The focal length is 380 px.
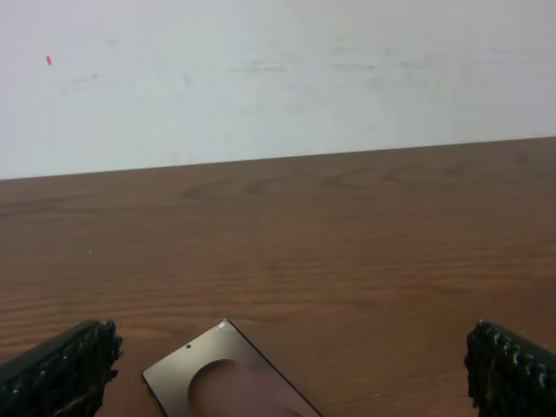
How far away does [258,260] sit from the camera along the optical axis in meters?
0.398

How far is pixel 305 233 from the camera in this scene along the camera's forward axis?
435 millimetres

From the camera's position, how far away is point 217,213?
478 millimetres

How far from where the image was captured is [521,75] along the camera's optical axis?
0.629 m

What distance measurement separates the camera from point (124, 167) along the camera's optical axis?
1.975ft

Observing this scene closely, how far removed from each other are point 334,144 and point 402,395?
0.447m

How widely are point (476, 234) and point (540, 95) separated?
0.407 m

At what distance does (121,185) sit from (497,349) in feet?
1.800

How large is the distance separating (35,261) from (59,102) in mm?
255

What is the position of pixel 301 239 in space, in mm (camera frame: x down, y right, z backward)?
(35, 27, -426)

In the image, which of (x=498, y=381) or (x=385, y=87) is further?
(x=385, y=87)

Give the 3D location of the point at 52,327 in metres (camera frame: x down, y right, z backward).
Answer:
(0.102, -0.192, -0.326)

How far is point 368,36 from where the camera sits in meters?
0.560

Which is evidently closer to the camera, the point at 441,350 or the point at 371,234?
the point at 441,350

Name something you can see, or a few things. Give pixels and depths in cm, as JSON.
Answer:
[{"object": "white wall", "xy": [290, 70], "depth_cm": 56.6}]

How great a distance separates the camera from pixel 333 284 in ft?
1.185

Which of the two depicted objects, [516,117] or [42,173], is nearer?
[42,173]

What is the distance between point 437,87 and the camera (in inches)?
24.27
